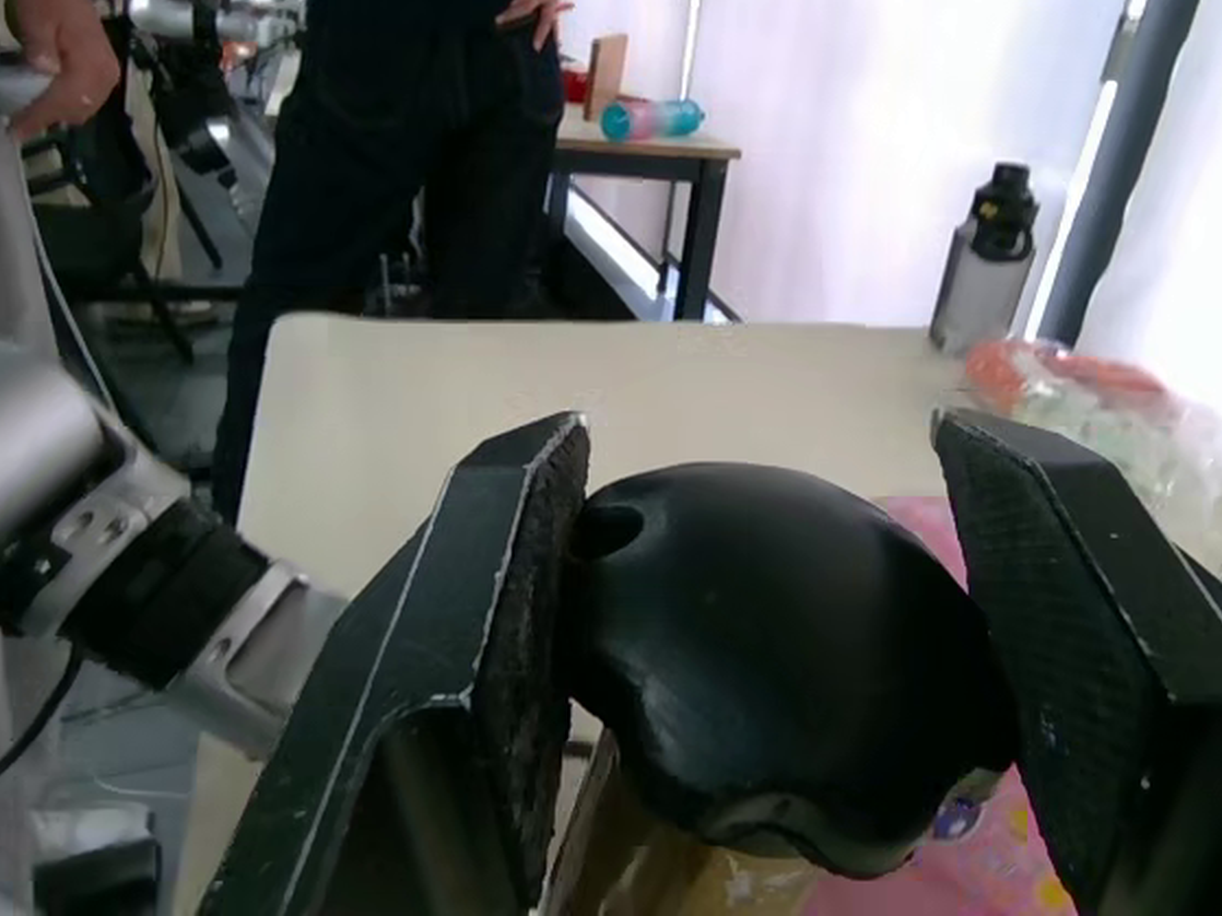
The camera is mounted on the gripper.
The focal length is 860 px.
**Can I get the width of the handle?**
It's about 42 mm across.

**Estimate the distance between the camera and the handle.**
71 mm.

